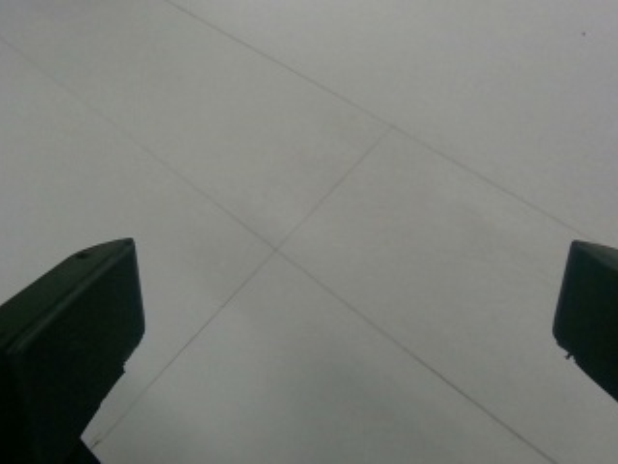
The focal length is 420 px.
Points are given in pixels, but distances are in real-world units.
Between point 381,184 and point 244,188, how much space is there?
2.73 inches

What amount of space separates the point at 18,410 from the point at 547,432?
0.173m

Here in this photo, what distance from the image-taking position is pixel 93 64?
262 mm

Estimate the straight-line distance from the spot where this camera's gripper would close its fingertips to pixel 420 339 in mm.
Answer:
84

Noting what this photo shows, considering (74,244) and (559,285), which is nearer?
(559,285)

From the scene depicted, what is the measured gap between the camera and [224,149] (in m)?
0.226

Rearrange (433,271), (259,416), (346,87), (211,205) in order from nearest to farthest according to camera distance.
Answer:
(259,416)
(433,271)
(211,205)
(346,87)

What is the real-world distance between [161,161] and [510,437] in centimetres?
20.6

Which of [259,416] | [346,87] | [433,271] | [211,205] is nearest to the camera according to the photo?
[259,416]

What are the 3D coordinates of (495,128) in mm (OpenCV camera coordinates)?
(98, -55, 221)

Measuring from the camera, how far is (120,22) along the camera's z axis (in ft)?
0.915

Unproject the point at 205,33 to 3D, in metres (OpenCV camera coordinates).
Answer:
(-0.067, -0.127, 0.269)

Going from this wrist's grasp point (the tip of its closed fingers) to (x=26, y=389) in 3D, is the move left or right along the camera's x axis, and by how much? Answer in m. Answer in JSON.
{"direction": "left", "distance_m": 0.047}

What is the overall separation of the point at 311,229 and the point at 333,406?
80 millimetres

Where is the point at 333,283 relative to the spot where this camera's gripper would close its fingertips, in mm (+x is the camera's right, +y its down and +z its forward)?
(2, 17, 77)

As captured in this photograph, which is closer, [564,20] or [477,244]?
[477,244]

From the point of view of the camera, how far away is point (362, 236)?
7.82 inches

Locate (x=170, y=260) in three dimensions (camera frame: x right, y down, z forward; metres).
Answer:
(-0.066, 0.013, 0.200)

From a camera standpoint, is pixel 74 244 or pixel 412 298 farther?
pixel 74 244

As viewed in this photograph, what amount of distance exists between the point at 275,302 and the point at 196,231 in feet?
0.179

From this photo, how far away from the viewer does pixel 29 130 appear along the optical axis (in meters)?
0.241

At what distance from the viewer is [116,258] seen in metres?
0.081

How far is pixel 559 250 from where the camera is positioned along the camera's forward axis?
0.620 ft

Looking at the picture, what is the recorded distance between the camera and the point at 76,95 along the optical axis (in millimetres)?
251

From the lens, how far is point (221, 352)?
17.9 cm

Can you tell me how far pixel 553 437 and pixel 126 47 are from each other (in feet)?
1.008

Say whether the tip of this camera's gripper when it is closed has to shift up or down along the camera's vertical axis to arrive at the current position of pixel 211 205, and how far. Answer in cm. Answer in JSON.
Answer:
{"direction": "up", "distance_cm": 2.0}
